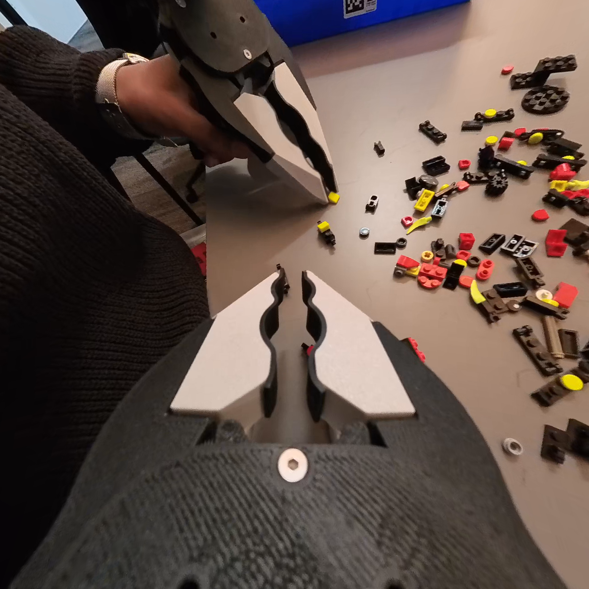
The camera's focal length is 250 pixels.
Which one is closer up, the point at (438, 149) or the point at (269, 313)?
the point at (269, 313)
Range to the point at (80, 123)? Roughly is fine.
~0.23 meters
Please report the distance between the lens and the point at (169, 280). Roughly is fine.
~0.21 meters
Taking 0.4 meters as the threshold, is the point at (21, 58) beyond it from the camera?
nope
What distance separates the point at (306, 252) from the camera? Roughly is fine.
~0.21 meters
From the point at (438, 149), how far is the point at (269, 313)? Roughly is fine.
~0.23 meters
